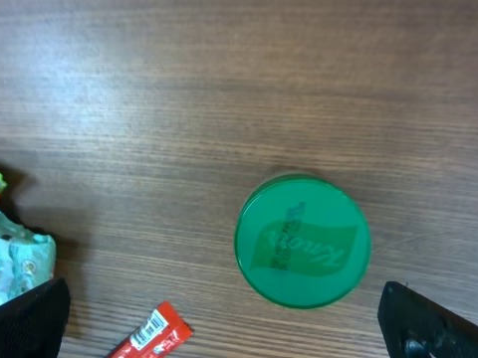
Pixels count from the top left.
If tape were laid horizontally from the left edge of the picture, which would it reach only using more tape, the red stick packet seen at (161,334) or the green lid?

the green lid

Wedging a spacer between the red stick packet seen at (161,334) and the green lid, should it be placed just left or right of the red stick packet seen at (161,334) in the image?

right

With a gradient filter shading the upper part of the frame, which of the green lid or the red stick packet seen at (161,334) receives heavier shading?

the green lid

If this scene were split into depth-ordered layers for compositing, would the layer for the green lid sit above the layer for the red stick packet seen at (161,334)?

yes

